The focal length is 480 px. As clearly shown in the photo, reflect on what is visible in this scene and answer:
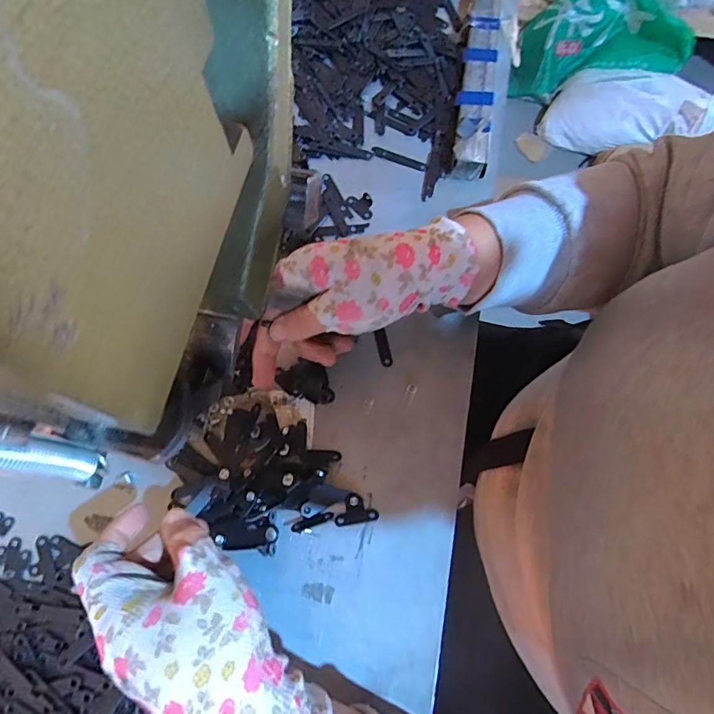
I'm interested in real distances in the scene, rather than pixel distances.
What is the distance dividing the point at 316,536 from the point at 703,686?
0.687 ft

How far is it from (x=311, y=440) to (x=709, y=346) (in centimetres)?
24.6

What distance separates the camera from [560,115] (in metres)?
1.410

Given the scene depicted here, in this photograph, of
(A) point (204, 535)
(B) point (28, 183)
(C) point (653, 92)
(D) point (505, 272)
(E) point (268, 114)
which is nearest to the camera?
(B) point (28, 183)

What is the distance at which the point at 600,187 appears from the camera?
0.328m

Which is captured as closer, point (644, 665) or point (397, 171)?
point (644, 665)

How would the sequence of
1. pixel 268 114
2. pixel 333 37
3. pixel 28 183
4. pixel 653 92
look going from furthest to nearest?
pixel 653 92
pixel 333 37
pixel 268 114
pixel 28 183

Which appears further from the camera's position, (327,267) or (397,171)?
(397,171)

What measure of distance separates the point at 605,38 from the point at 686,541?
5.653ft

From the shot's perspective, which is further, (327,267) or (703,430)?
(327,267)

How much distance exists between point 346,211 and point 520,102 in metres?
1.396

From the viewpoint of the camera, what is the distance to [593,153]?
1450mm

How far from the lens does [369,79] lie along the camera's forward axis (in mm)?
464

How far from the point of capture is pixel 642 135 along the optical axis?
53.80 inches

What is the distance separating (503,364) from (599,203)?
25.5cm

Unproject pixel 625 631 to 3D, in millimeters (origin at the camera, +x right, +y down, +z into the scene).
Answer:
(136, 139, 253)

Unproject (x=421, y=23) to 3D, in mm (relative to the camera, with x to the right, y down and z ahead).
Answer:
(67, -347, 490)

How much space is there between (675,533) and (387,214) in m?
0.300

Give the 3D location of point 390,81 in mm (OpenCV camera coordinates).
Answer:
(33, -269, 459)

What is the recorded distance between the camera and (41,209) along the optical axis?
0.233 ft

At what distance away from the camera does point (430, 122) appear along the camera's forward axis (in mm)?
444

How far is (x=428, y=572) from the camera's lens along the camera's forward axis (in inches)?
12.70

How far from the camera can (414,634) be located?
0.311 meters
